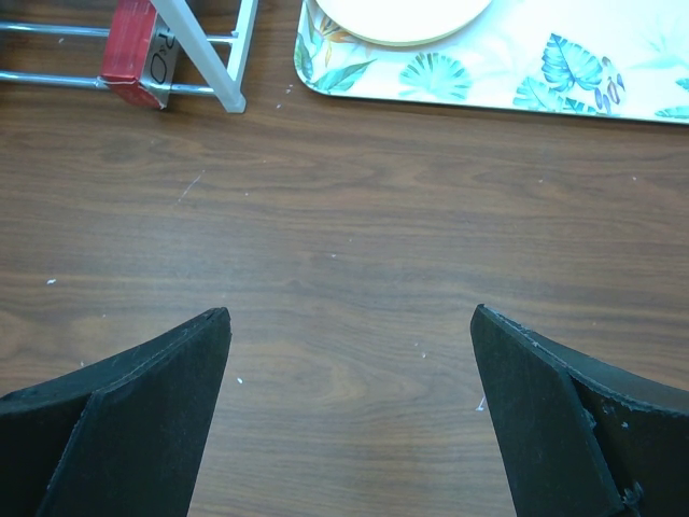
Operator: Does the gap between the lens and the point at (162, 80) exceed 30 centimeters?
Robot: yes
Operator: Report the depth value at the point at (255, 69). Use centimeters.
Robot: around 44.0 centimeters
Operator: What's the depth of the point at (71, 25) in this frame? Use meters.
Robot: around 0.469 meters
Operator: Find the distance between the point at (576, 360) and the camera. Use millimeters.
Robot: around 94 millimeters
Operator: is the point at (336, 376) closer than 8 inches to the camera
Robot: no
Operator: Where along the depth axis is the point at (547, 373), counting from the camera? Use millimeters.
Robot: around 92 millimeters
